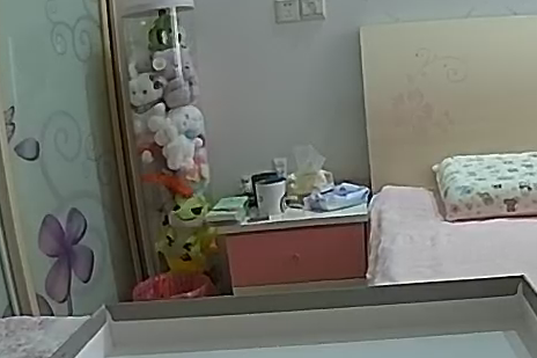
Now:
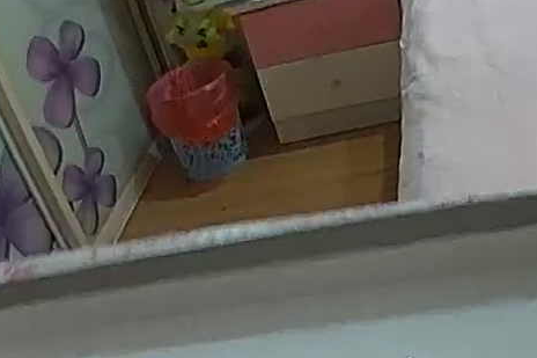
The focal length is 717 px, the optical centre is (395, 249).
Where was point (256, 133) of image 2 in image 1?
hidden
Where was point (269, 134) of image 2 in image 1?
hidden
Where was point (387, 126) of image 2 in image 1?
hidden
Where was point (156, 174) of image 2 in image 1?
out of view
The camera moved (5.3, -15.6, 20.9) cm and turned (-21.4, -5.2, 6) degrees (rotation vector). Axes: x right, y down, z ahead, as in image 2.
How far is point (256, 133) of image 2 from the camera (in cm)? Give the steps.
Same point in image 1: hidden, so can't triangulate
Depth by eye ~ 212.6 cm
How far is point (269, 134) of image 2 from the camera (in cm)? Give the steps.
Same point in image 1: hidden, so can't triangulate
Depth by eye ~ 213.9 cm
